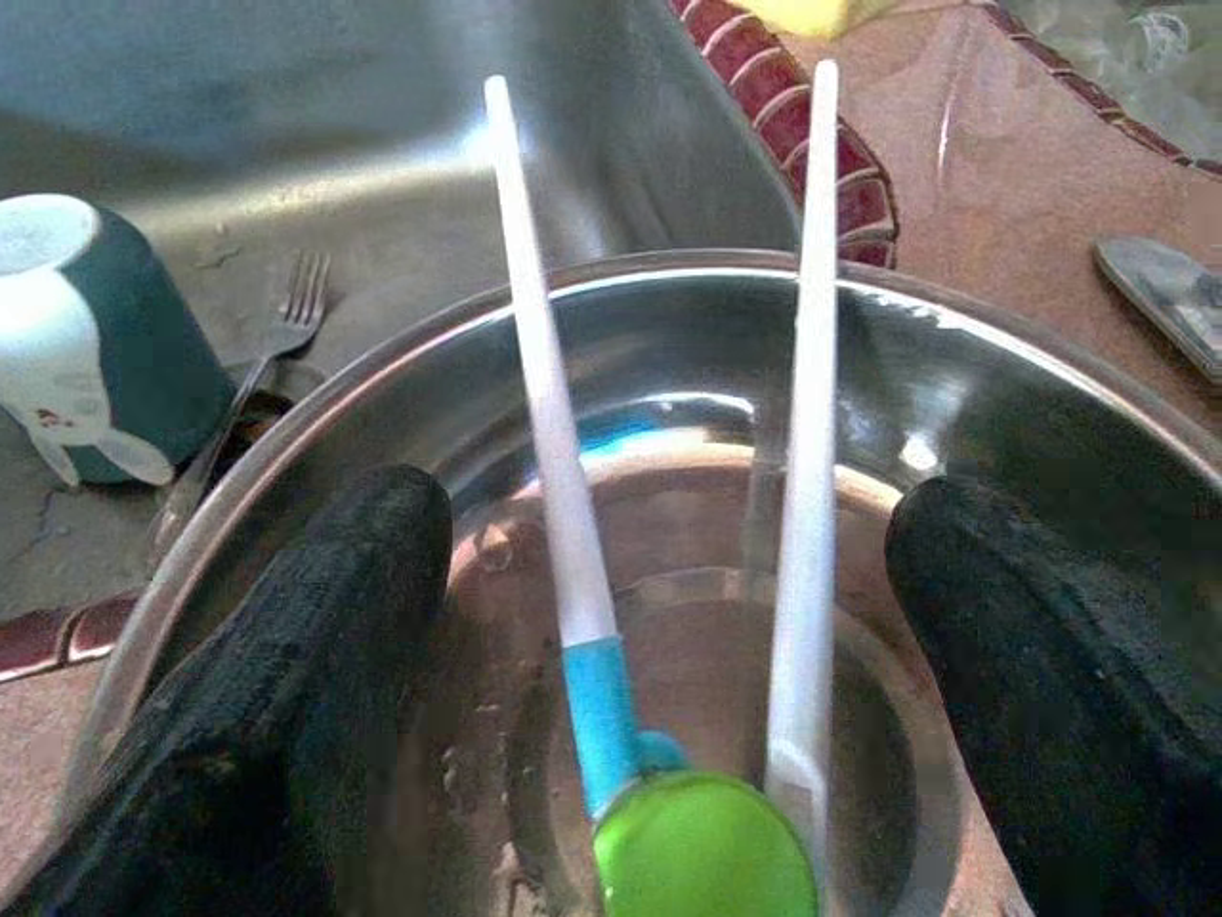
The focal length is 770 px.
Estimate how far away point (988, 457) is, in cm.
12.3
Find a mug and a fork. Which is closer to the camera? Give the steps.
Mug: pixel (117, 386), depth ≈ 28.5 cm
Fork: pixel (298, 316), depth ≈ 37.7 cm
Comparison: 28.5 < 37.7
Closer: mug
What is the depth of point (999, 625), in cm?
7.6
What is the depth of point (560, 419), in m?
0.115
